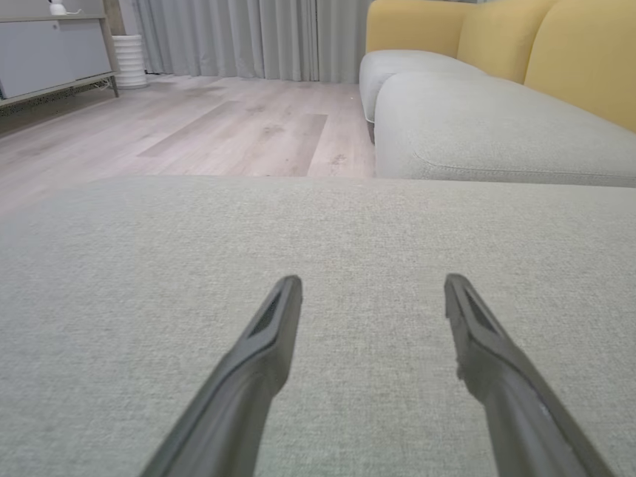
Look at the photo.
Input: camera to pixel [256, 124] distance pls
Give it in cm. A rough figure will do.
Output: That's 207 cm.
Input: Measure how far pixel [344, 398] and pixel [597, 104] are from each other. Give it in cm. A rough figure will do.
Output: Roughly 117 cm in a straight line.
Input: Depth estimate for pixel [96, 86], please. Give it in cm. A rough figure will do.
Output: The depth is 285 cm.
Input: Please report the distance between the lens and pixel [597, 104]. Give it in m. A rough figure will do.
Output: 0.92 m, roughly.
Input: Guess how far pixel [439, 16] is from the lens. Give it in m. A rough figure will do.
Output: Roughly 2.38 m from the viewpoint.
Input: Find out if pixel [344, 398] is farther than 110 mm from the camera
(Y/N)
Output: Y
